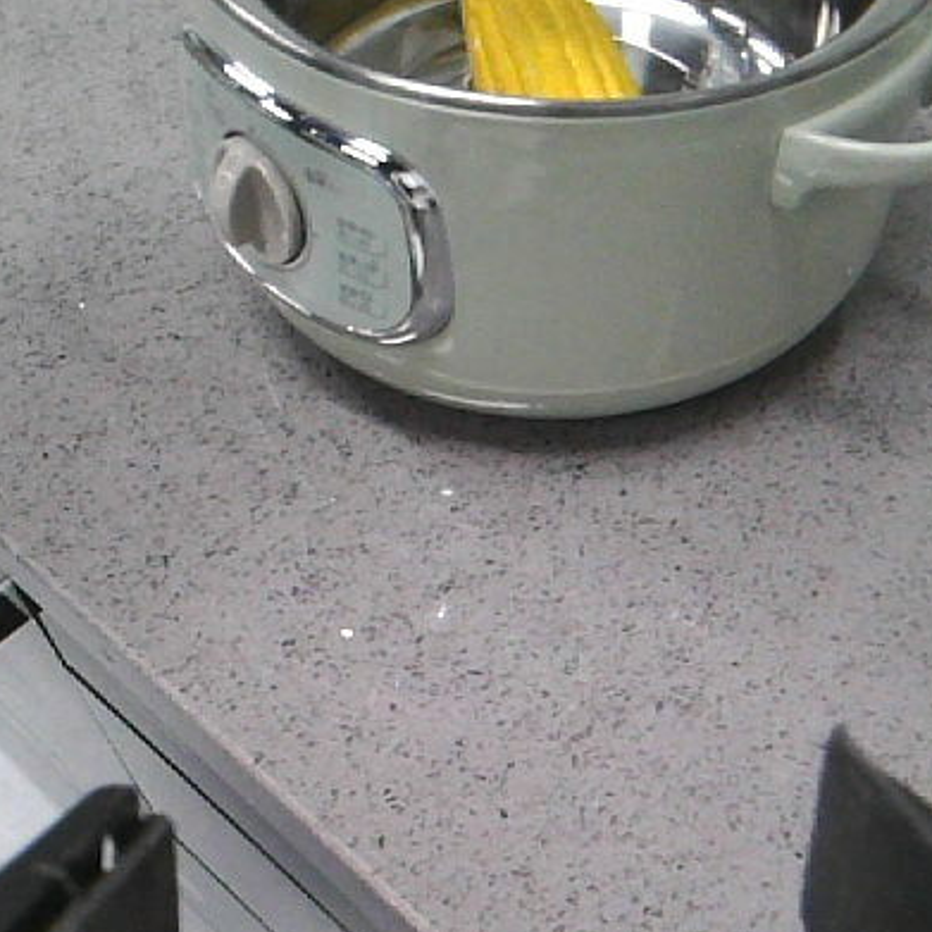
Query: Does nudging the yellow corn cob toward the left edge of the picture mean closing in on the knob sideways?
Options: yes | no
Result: yes
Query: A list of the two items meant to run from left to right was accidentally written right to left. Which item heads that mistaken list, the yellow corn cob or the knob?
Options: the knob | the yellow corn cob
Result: the yellow corn cob
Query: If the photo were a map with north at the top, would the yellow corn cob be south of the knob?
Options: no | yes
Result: no
